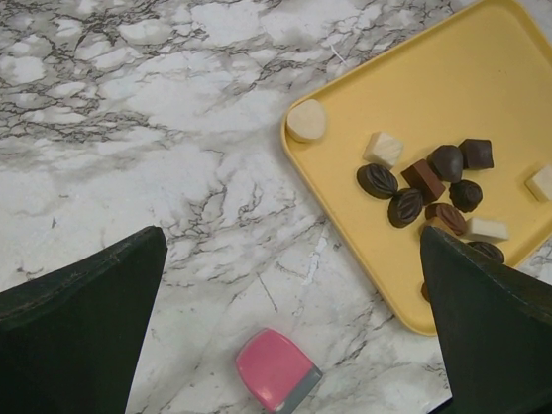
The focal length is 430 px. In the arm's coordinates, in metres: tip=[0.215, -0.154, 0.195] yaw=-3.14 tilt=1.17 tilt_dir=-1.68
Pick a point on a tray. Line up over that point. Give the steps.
Tray: at (502, 68)
Spot straight below the gripper: (238, 274)
Offset right in the picture: about 0.253 m
Offset up in the picture: about 0.206 m
Picture right, in the arm's axes = (cos(yaw), sin(yaw)) = (cos(-3.14), sin(-3.14)) = (-1.000, -0.002)
Picture up, in the arm's axes = (-sin(yaw), cos(yaw)) = (0.002, -1.000)
Move = offset right * picture right + offset up * picture up = 0.253 * (-1.000, -0.002) + 0.206 * (0.002, -1.000) = (-0.253, -0.207) m
New position = tip + move = (0.215, -0.154) + (-0.253, -0.207) = (-0.038, -0.361) m
Distance to move = sqrt((-0.253)^2 + (-0.207)^2) = 0.327 m
Lined up before moving (within 0.02 m)? 0.327 >= 0.02, so no
